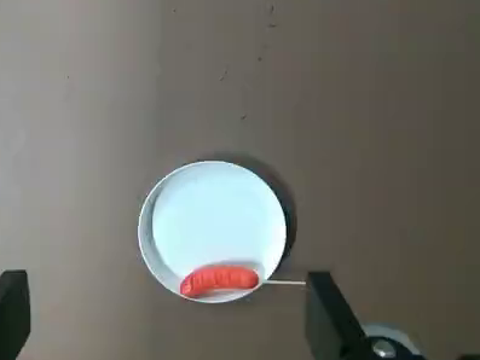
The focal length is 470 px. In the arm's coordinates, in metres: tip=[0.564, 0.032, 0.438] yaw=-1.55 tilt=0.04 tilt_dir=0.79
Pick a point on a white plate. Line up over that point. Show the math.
White plate: at (212, 213)
Going straight down, the gripper lands at: (200, 125)
Gap right in the image ≈ 0.014 m
Gap up in the image ≈ -0.110 m
Image right, in the arm's axes = (cos(yaw), sin(yaw)) = (cos(-1.55), sin(-1.55)) = (0.021, -1.000)
Image up, in the arm's axes = (-sin(yaw), cos(yaw)) = (1.000, 0.021)
Move = gap right × image right + gap up × image up = 0.014 × (0.021, -1.000) + (-0.110) × (1.000, 0.021) = (-0.110, -0.016) m
Target = tip + move = (0.564, 0.032) + (-0.110, -0.016) = (0.454, 0.016) m
Distance to move = √((-0.110)² + (-0.016)²) = 0.111 m
Already lined up (within 0.02 m)? 0.111 ≥ 0.02, so no
